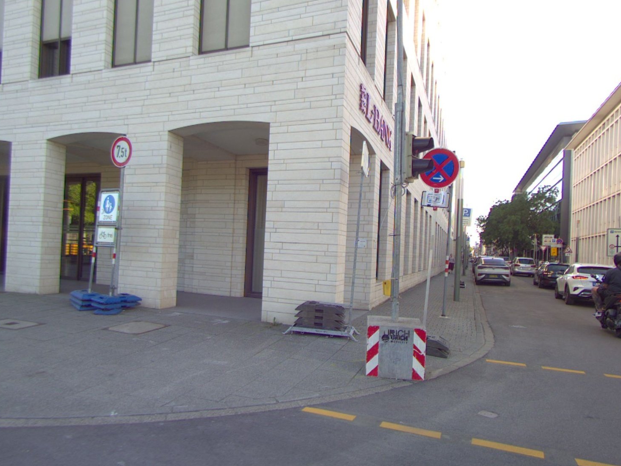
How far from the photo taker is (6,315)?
289 inches

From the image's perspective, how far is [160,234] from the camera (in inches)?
343

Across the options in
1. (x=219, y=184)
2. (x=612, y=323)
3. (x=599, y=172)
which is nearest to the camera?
(x=612, y=323)

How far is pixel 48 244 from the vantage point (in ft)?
33.3

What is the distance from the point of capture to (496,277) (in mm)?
24301

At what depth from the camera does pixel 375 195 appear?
10.5 meters

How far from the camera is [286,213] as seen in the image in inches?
305

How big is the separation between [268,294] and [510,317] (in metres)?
6.52

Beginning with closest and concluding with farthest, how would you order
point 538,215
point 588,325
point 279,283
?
point 279,283
point 588,325
point 538,215

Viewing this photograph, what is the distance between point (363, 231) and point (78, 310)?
639 centimetres

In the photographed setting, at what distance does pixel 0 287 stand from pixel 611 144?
48402 millimetres

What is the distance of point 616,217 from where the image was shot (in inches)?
1508

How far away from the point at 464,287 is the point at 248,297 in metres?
11.6

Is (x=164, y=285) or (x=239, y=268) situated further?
(x=239, y=268)

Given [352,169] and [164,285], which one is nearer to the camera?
[164,285]

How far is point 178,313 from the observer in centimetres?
810

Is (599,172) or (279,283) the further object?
(599,172)

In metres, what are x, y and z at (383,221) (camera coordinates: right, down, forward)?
(2.06, -0.30, 11.87)

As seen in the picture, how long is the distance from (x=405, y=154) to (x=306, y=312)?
114 inches

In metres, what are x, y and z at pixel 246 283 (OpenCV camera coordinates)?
(-1.80, 1.35, 11.57)

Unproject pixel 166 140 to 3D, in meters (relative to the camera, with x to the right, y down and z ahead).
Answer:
(-3.07, -1.89, 8.81)

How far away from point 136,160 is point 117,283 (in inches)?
103

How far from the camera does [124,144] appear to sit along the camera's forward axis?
8.15m
